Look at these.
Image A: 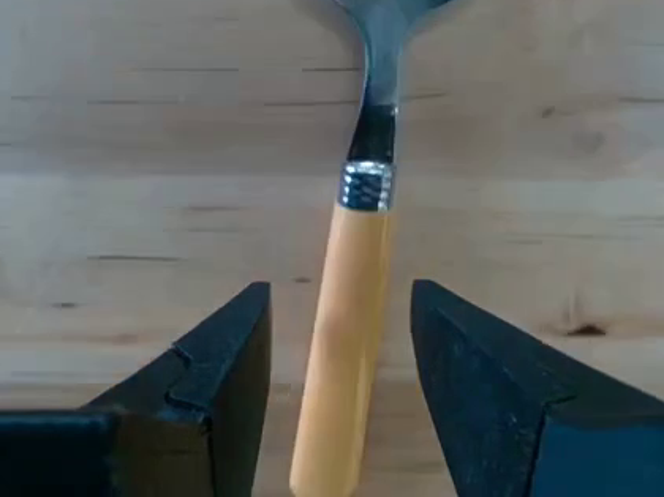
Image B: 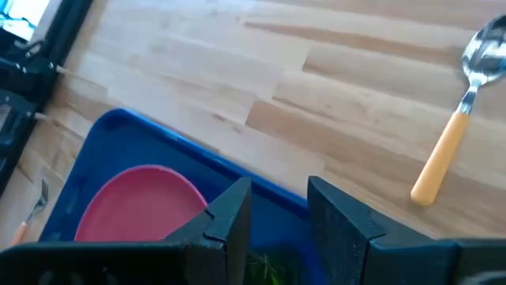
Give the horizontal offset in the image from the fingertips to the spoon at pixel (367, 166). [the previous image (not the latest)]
right: 0.004m
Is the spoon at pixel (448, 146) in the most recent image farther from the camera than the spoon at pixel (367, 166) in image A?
yes
